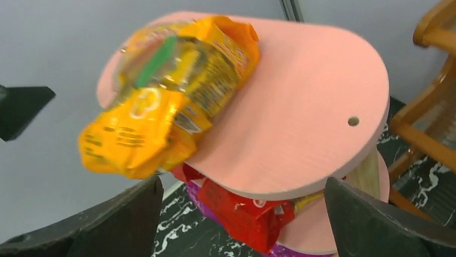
<question>Looking at this image, if the gripper moves 50 mm forward, will the fingertips stop short of the yellow bag at column 171, row 97? (yes/no)</question>
<answer>Yes.</answer>
<question>Is it necessary for the yellow bag at column 171, row 97 to move right to become aligned with the motionless gripper? (yes/no)</question>
<answer>Yes.</answer>
